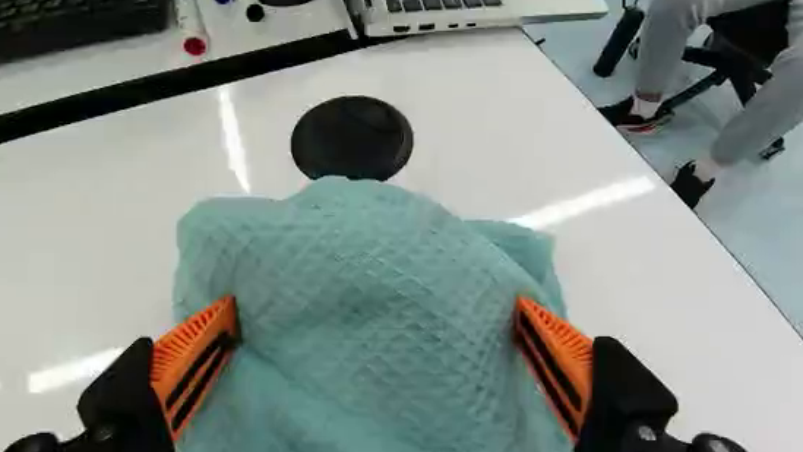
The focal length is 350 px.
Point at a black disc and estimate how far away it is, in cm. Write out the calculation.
Pixel: (353, 136)
Edge pixels: (293, 135), (411, 140)
Size in the image = sqrt((411 - 293)**2 + (140 - 135)**2) = 118 px
Real size ~ 8.8 cm
Depth = focal length * real size / size in the image = 350 * 8.8 / 118 = 26.1 cm
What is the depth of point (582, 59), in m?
1.461
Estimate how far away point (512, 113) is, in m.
0.271
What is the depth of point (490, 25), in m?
0.308
